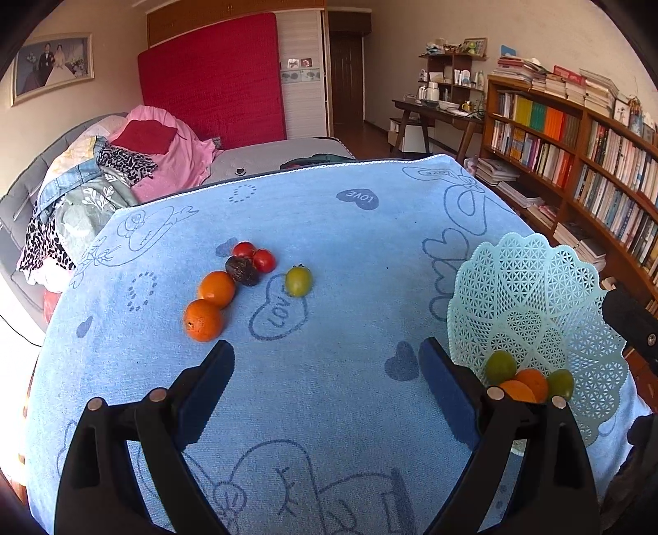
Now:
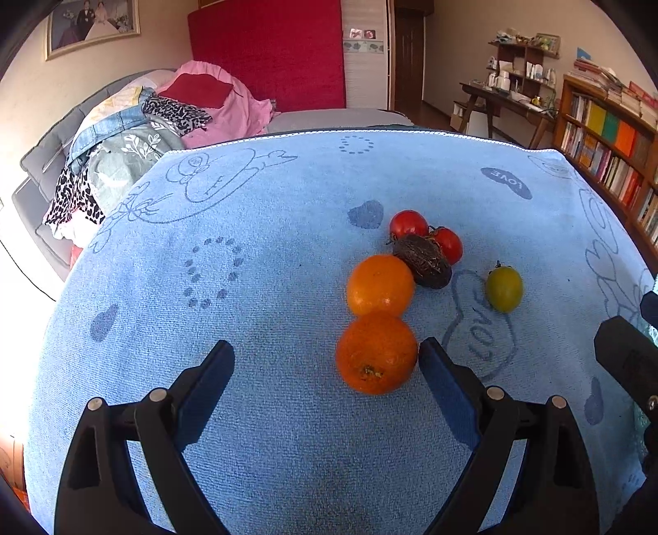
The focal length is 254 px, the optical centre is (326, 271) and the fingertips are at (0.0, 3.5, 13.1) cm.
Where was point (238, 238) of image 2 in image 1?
[155, 272]
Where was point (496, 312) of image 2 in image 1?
[295, 297]
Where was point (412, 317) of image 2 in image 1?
[237, 304]
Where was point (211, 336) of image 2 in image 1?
[139, 323]
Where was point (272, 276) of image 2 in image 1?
[169, 290]
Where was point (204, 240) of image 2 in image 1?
[138, 275]
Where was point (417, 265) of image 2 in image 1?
[232, 275]
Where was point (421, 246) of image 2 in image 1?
[235, 263]
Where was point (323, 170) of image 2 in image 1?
[210, 219]
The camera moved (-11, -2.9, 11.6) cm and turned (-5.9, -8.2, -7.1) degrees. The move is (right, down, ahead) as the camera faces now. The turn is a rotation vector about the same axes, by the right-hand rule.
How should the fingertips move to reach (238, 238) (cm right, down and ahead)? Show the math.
Match in image 1: (155, 272)
Lens distortion: too large to triangulate
Depth ~ 19.1 cm
Right of the camera ~ -6.9 cm
Down from the camera ~ -2.6 cm
From the fingertips = (right, down, depth) - fingertips = (-6.9, -2.6, 19.1) - (0.0, 3.5, 13.1) = (-6.9, -6.1, 6.0) cm
Is that point where the fingertips would close? no
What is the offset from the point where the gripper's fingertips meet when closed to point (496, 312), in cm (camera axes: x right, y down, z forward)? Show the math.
Match in image 1: (295, 297)
Lens distortion: too large to triangulate
Depth ~ 14.2 cm
Right of the camera ~ 11.5 cm
Down from the camera ~ 2.7 cm
From the fingertips = (right, down, depth) - fingertips = (11.5, 2.7, 14.2) - (0.0, 3.5, 13.1) = (11.5, -0.8, 1.1) cm
Is that point where the fingertips would close? no
